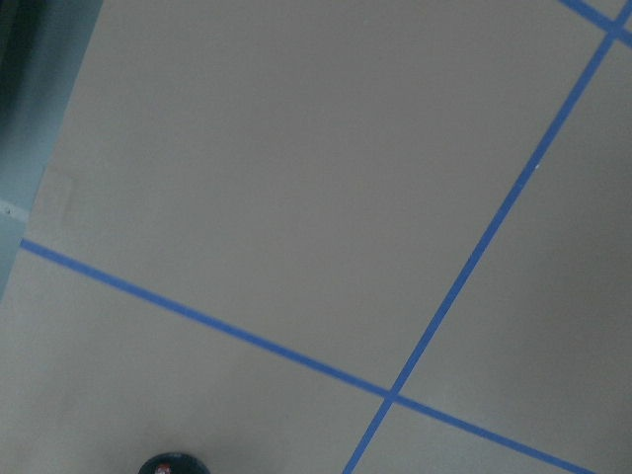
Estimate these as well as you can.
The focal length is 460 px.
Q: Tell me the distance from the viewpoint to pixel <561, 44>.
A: roughly 39.7 cm
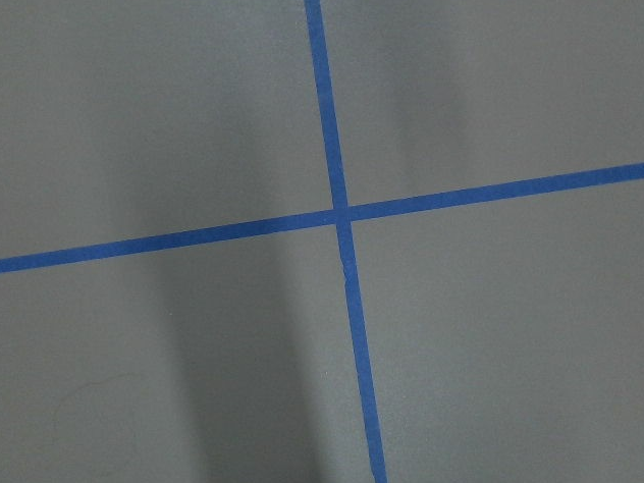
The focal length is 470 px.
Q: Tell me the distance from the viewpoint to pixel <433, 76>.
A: roughly 30.6 cm
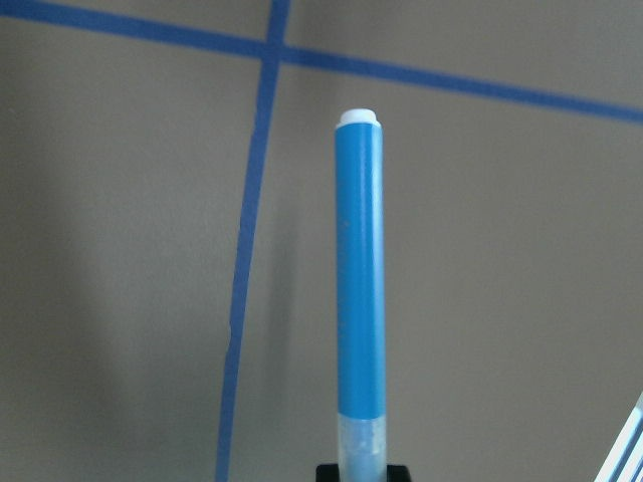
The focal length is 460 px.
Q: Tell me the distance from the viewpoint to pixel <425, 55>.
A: roughly 27.5 cm
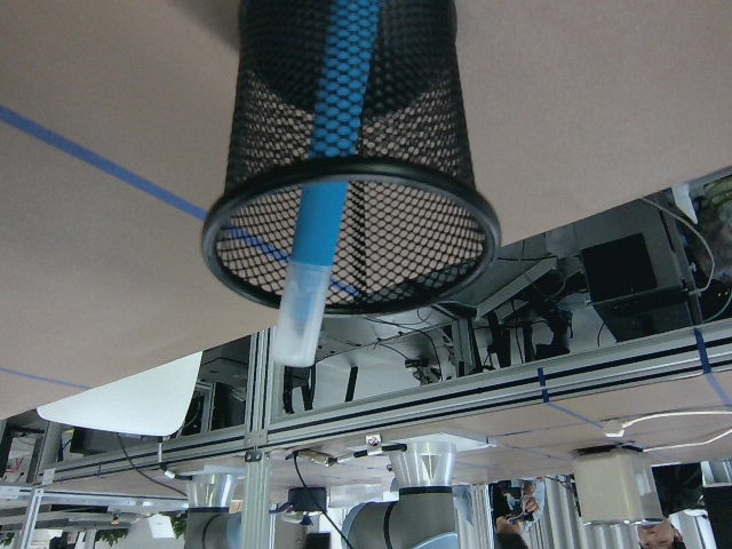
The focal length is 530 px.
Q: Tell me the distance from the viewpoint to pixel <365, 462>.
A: roughly 149.0 cm
